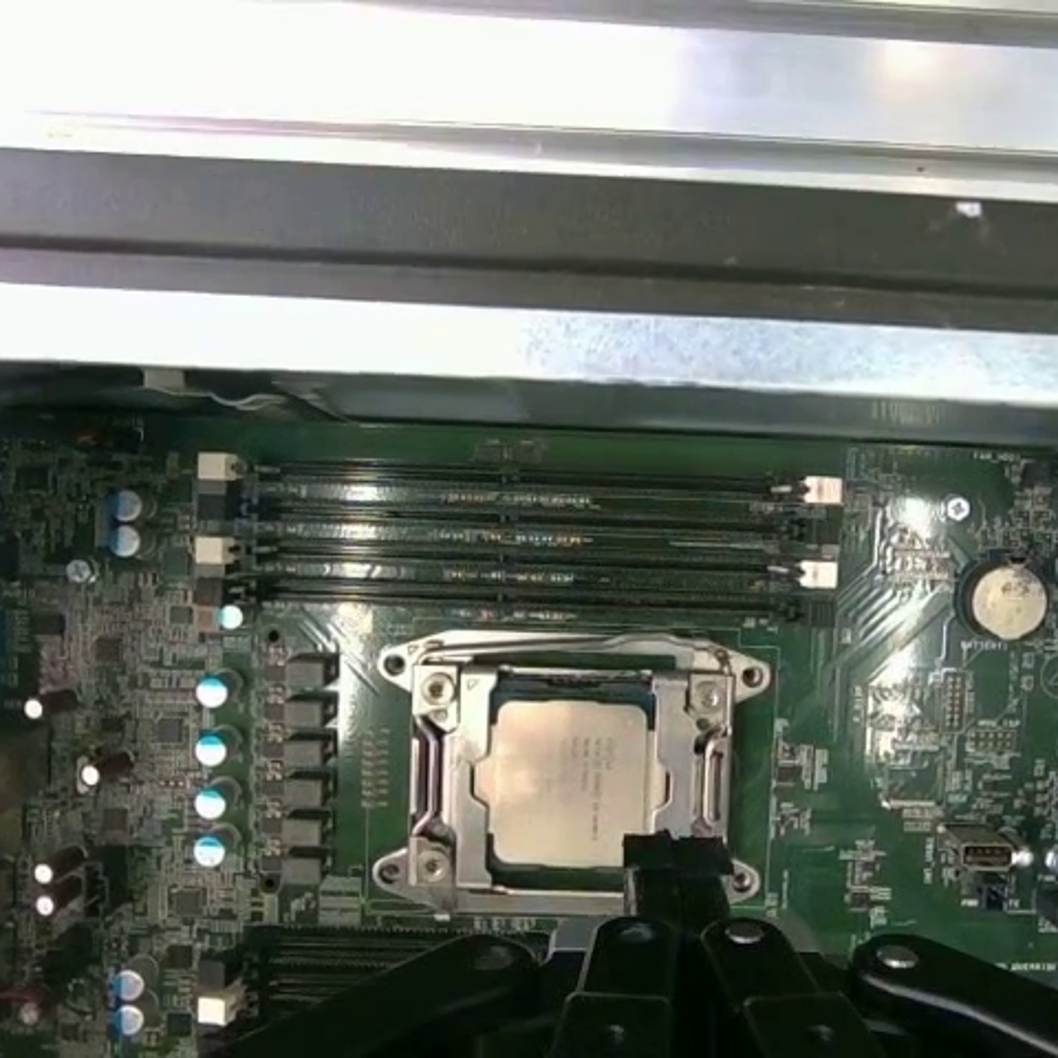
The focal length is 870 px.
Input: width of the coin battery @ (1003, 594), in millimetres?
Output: approx. 24 mm
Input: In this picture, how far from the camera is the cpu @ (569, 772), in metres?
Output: approx. 0.226 m
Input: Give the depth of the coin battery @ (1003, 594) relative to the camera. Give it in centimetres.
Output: approx. 23.0 cm
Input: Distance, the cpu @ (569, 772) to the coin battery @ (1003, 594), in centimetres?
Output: approx. 12.4 cm
